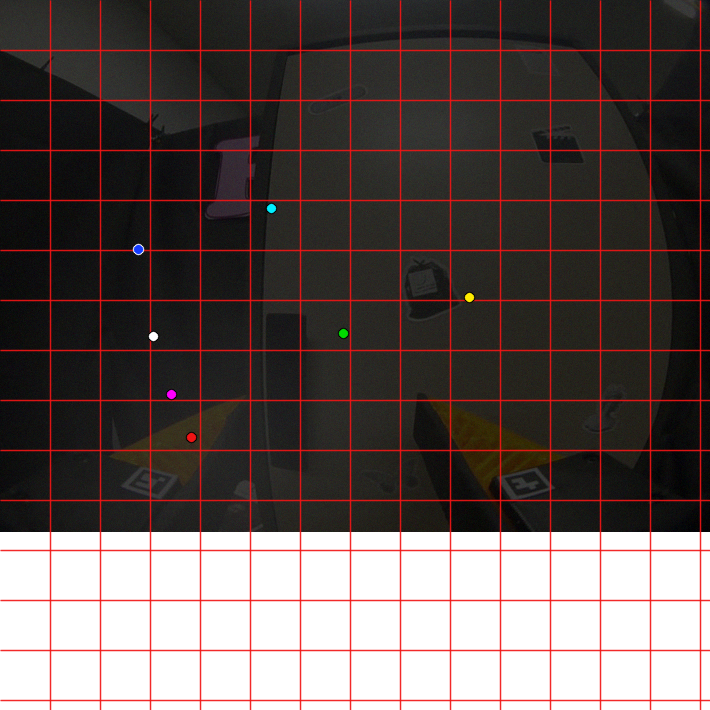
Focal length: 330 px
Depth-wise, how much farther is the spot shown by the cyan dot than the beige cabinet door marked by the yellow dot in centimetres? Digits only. 4.1
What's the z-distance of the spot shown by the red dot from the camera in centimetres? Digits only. 9.9
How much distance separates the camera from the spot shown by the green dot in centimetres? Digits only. 21.8
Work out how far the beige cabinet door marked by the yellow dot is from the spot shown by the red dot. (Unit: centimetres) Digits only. 18.3
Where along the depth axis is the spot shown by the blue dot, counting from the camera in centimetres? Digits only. 89.0
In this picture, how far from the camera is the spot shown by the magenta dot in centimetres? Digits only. 77.9
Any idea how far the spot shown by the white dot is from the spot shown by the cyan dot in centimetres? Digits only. 83.4
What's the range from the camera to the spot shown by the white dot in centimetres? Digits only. 81.8
